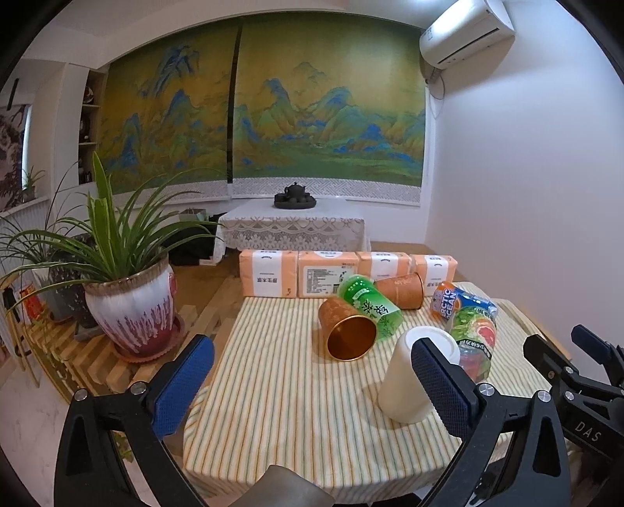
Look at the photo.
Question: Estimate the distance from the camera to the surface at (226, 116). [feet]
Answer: 4.8 ft

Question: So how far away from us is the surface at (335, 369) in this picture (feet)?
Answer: 1.0 ft

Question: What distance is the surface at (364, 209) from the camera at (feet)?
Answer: 5.9 ft

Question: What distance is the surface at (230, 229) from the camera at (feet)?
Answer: 3.7 ft

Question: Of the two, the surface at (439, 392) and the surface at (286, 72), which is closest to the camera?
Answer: The surface at (439, 392)

